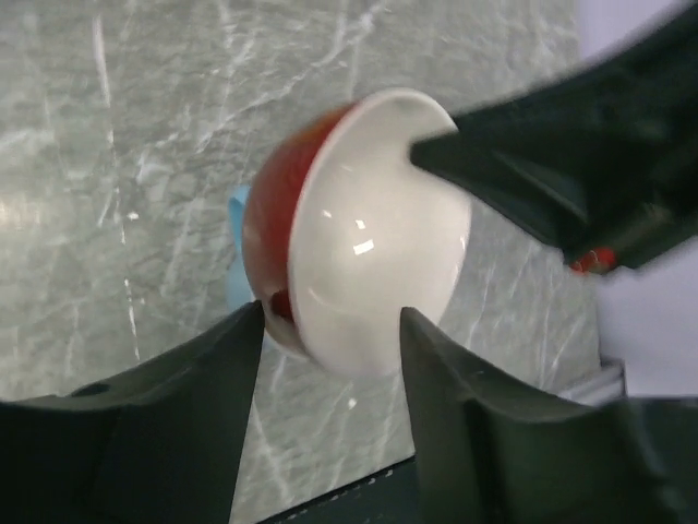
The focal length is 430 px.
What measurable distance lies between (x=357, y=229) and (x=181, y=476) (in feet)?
0.476

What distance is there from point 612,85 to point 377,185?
9.9cm

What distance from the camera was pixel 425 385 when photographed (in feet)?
0.331

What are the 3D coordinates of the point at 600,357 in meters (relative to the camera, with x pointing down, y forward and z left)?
(0.143, 0.653, -0.391)

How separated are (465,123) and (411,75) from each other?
293mm

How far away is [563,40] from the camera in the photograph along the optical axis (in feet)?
1.900

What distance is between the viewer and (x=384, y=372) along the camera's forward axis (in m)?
0.183

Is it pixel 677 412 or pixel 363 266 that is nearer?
pixel 677 412

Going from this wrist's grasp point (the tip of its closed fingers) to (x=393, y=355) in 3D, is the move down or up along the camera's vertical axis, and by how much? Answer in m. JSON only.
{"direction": "down", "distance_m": 0.023}

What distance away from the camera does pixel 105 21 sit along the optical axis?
0.293 metres

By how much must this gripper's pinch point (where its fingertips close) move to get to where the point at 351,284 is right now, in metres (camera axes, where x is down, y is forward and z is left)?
(-0.008, 0.057, -0.008)

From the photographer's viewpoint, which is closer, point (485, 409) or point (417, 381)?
point (485, 409)

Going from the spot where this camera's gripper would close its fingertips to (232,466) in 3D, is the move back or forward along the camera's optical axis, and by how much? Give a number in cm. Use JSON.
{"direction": "back", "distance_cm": 3.3}

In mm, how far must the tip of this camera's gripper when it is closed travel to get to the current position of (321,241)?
58

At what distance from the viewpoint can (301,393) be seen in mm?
369

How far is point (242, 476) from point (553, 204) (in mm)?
306

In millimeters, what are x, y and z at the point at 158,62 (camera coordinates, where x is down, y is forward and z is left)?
(-148, 311, 139)

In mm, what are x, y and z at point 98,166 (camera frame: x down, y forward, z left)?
(-67, 290, 171)

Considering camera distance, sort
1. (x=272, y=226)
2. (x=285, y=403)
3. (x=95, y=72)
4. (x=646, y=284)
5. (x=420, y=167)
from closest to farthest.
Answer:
(x=272, y=226)
(x=420, y=167)
(x=95, y=72)
(x=285, y=403)
(x=646, y=284)

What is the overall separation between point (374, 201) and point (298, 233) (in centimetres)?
8.3

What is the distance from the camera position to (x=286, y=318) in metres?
0.145

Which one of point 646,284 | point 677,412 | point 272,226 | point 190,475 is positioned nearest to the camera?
point 677,412

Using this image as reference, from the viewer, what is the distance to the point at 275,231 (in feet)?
0.456

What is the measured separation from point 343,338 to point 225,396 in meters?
0.077

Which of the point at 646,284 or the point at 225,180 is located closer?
the point at 225,180

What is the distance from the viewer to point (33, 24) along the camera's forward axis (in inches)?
10.71

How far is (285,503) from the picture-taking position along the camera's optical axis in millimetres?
360
